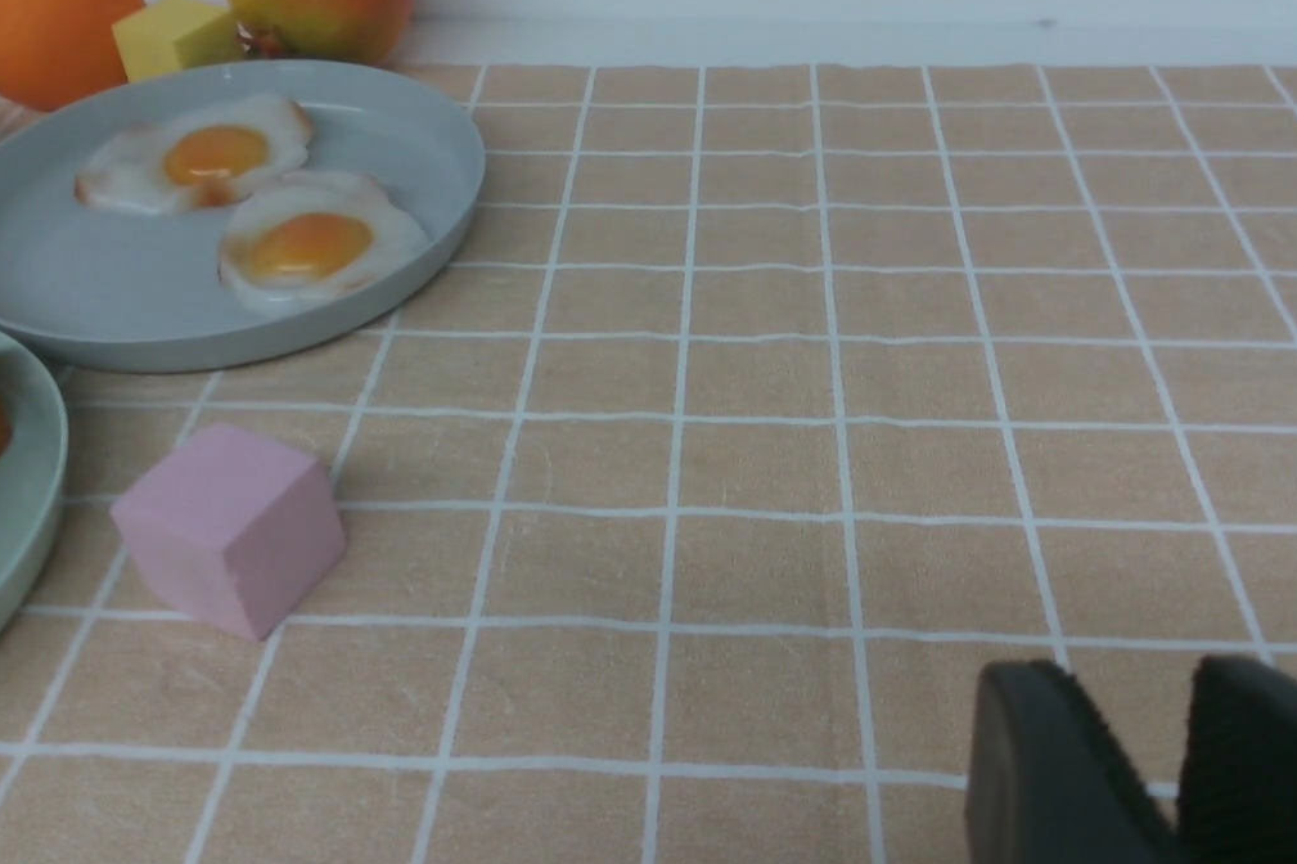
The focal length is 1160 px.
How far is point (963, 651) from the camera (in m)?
0.28
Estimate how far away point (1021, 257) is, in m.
0.40
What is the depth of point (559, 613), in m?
0.29
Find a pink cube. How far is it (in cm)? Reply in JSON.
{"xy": [232, 525], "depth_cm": 26.9}
